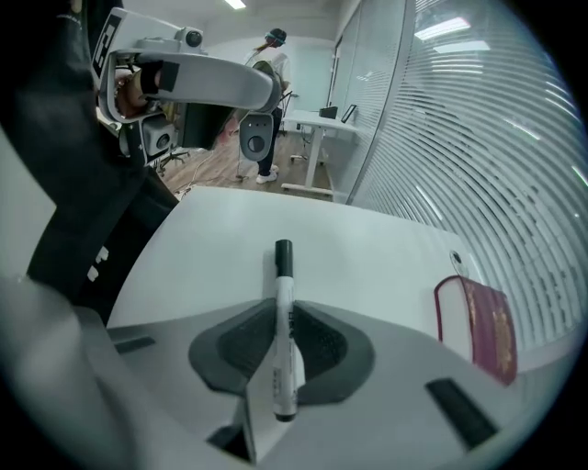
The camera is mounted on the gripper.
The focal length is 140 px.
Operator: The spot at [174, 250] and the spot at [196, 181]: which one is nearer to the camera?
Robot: spot at [174, 250]
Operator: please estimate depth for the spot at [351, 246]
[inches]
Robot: 6
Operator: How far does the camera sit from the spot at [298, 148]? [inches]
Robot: 89
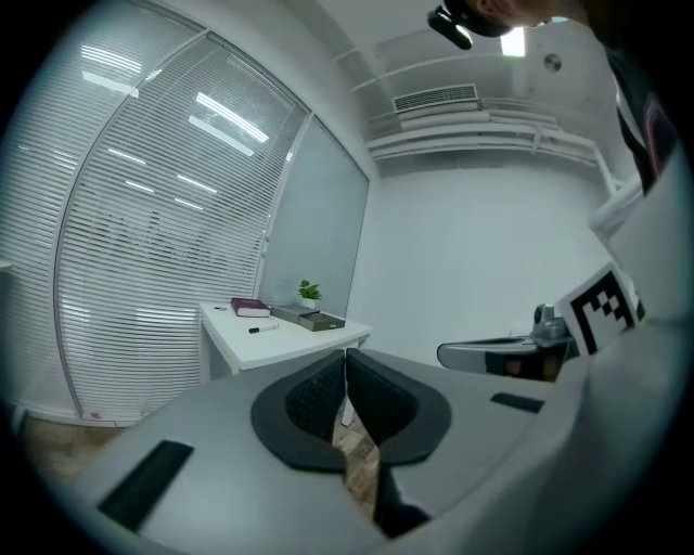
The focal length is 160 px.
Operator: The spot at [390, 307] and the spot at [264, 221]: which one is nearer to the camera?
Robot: spot at [264, 221]
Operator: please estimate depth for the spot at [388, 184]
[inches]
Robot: 82
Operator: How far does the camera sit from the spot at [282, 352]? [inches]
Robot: 16
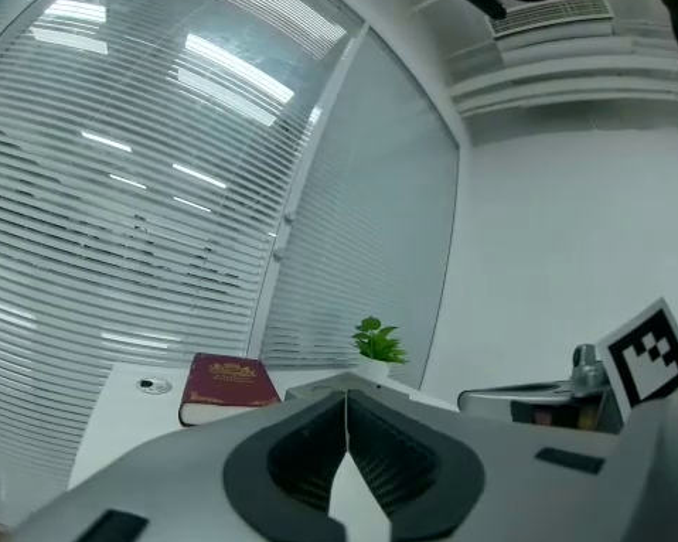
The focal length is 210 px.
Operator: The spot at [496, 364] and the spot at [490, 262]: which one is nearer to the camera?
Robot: spot at [496, 364]
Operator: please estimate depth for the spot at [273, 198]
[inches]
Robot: 22
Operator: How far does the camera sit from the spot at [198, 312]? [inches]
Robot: 17
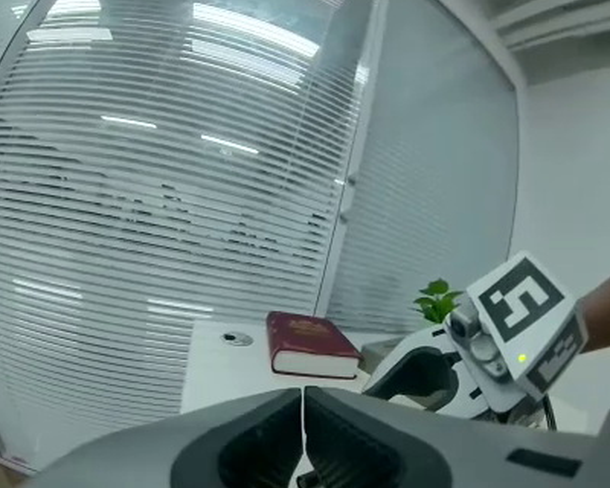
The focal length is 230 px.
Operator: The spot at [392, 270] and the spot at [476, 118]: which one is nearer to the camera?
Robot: spot at [392, 270]
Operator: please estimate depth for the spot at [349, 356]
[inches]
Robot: 14
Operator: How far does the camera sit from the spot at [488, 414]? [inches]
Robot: 4
